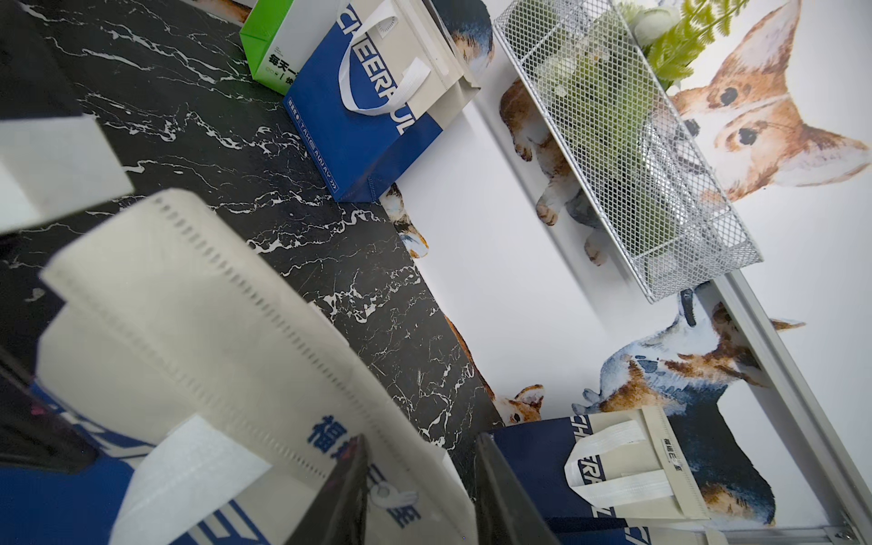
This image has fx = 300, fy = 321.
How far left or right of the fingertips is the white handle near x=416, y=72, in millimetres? left 14 mm
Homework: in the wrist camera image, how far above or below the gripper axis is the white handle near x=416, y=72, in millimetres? up 134 mm
